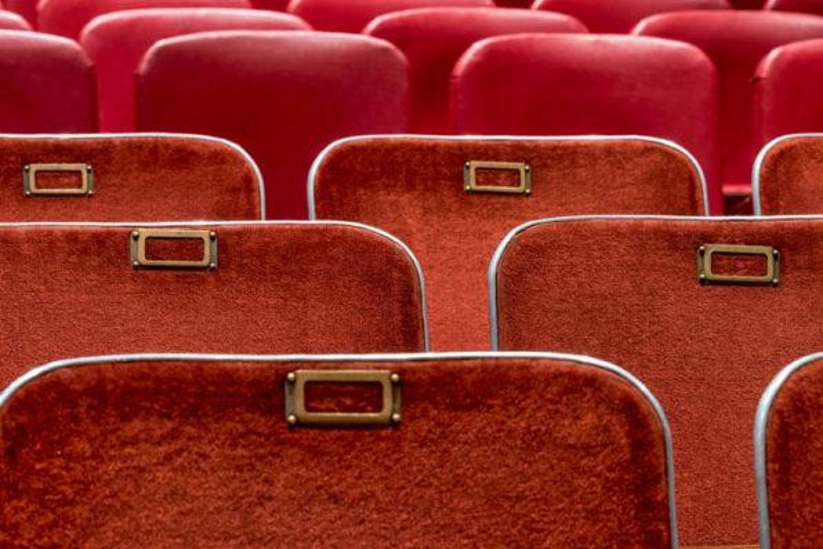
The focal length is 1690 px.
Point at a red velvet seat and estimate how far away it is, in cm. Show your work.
Position in the image: (275, 98)
Endpoints: (137, 93), (408, 104)
Span in the image = sqrt((408 - 137)^2 + (104 - 93)^2) = 271 px
Real span ≈ 40.4 cm
Distance = focal length * real span / span in the image = 1690 * 40.4 / 271 = 251.9 cm
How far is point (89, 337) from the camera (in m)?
1.730
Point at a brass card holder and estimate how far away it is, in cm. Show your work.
Position in the image: (343, 418)
Endpoints: (286, 397), (399, 399)
Span in the image = sqrt((399 - 286)^2 + (399 - 397)^2) = 113 px
Real span ≈ 9.4 cm
Distance = focal length * real span / span in the image = 1690 * 9.4 / 113 = 140.6 cm
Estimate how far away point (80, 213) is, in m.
1.997
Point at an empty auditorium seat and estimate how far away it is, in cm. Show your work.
Position in the image: (481, 214)
Endpoints: (312, 217), (702, 175)
Span in the image = sqrt((702 - 312)^2 + (217 - 175)^2) = 392 px
Real span ≈ 47.6 cm
Distance = focal length * real span / span in the image = 1690 * 47.6 / 392 = 205.2 cm
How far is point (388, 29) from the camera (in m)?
2.871
